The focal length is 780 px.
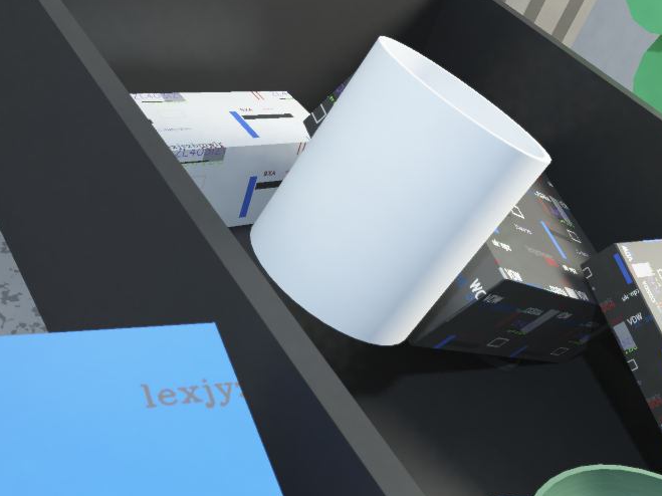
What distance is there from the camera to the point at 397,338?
355 mm

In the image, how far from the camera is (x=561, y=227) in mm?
541

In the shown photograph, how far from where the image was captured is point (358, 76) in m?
0.33

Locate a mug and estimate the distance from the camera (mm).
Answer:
[393, 196], 312 mm

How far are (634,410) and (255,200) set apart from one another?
311 mm

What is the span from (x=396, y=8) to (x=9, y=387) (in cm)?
53.8

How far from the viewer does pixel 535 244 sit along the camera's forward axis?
1.535ft

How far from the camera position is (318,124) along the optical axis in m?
0.48

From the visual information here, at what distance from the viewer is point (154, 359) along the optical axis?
0.745ft

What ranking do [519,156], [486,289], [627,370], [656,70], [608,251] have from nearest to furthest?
[519,156] → [486,289] → [608,251] → [627,370] → [656,70]

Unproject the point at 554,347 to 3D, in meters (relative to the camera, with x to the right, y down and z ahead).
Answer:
(0.151, 0.068, 0.533)

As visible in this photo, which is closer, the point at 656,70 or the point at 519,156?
the point at 519,156

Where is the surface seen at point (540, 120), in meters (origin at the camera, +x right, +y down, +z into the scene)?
(0.168, -0.102, 0.628)

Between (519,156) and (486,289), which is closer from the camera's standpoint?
(519,156)

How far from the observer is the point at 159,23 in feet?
1.79

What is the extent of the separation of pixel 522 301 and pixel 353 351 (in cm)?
13.0

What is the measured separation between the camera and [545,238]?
0.49 meters

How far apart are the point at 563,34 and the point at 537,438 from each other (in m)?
0.77
